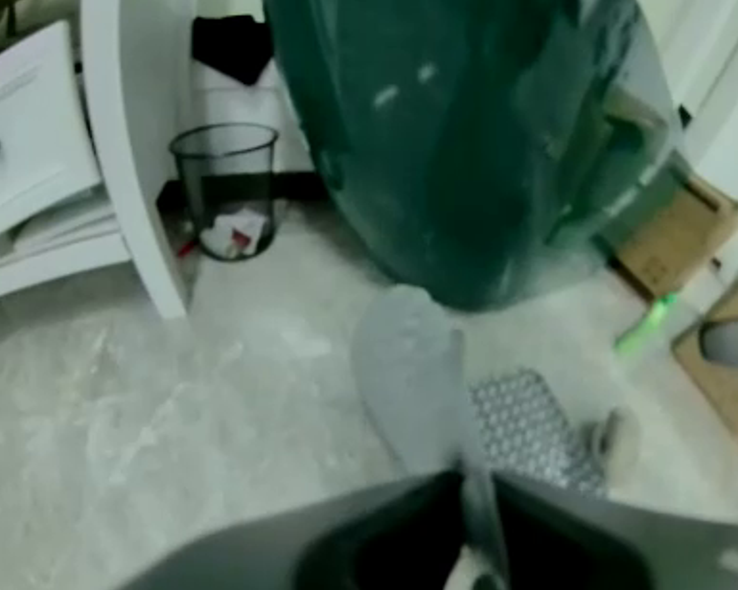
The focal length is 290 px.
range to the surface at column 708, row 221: 53.1 cm
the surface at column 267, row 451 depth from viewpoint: 40.5 cm
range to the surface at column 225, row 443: 41.0 cm
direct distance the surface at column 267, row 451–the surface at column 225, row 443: 6.9 cm
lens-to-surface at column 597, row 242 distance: 56.2 cm
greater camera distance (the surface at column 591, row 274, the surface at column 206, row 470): the surface at column 591, row 274
